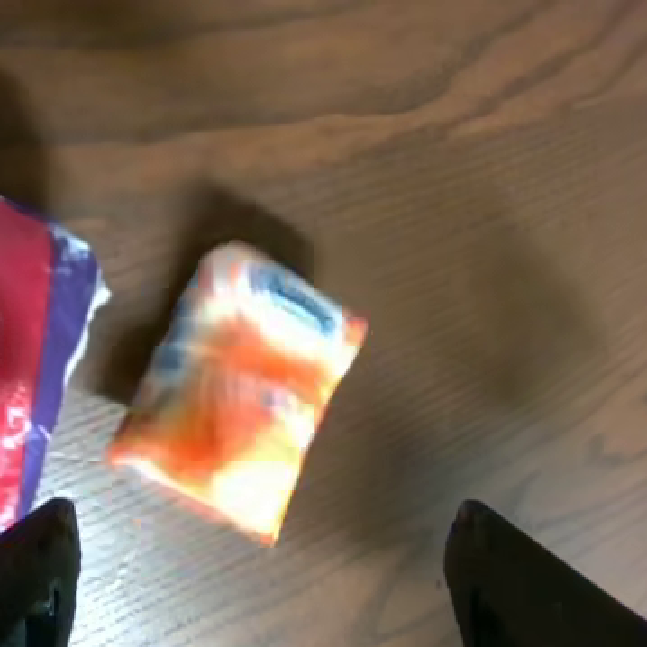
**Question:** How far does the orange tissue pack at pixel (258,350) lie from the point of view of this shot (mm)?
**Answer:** About 167 mm

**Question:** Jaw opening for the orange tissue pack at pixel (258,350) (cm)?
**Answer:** About 5.3 cm

